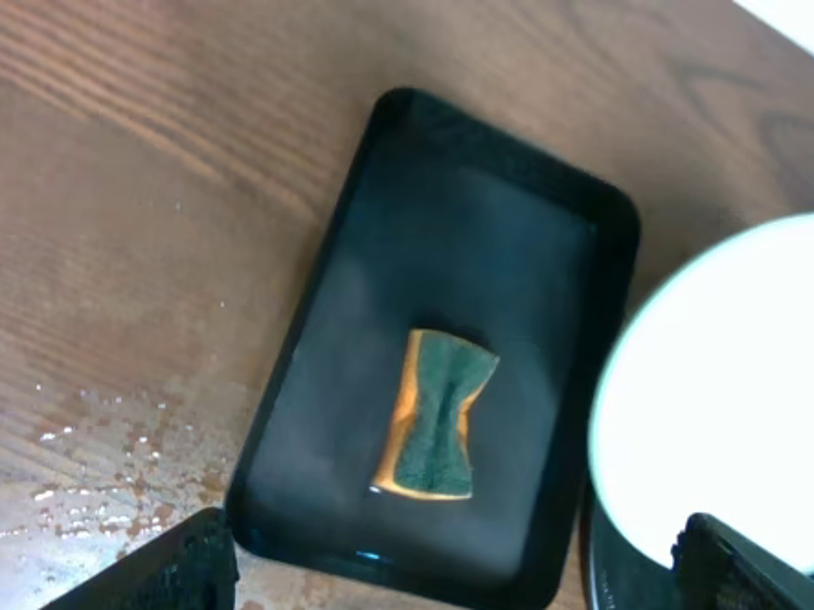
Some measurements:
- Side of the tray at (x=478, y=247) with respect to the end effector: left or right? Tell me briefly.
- My answer: right.
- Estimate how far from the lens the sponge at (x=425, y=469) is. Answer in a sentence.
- The sponge sits about 13 inches away.
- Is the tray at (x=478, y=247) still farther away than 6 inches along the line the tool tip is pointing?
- yes
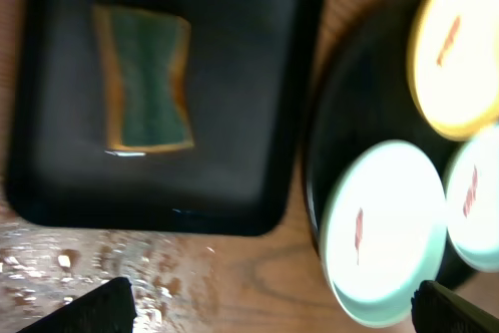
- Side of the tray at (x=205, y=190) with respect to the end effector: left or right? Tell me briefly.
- My answer: left.
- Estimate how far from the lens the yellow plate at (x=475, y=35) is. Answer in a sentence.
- The yellow plate sits about 14 inches away.
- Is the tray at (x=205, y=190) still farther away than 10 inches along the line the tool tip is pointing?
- no
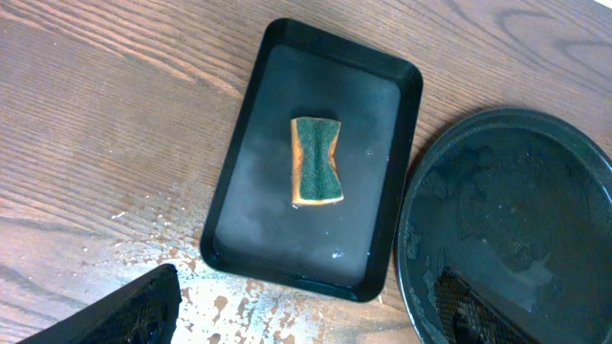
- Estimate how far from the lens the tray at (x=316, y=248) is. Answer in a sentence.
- The tray at (x=316, y=248) sits about 14 inches away.
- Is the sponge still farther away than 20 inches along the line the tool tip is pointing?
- no
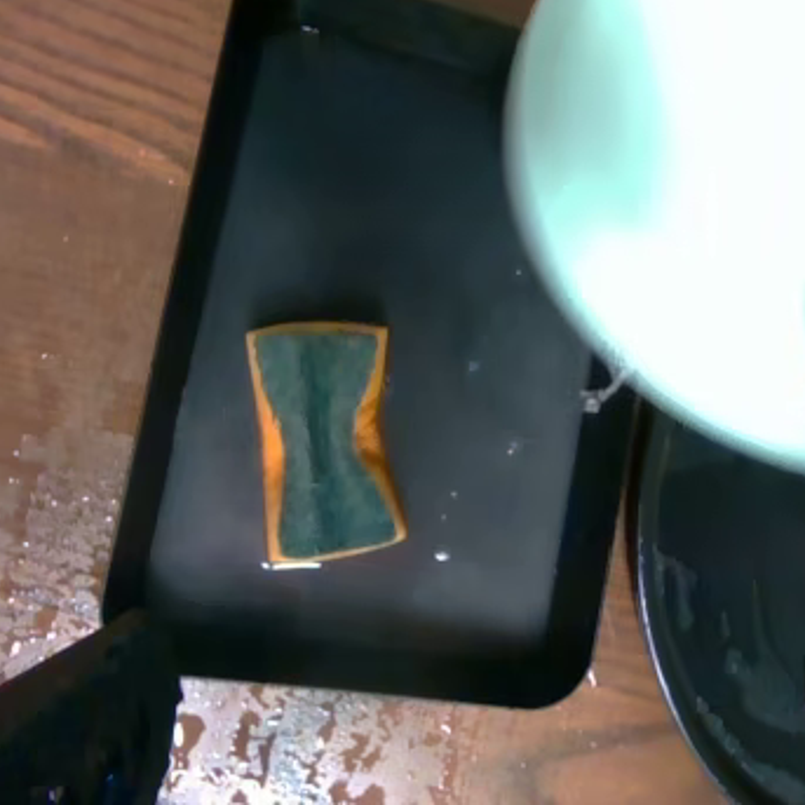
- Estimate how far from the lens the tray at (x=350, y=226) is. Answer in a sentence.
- The tray at (x=350, y=226) sits about 13 inches away.
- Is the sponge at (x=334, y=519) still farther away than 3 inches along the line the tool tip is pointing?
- yes
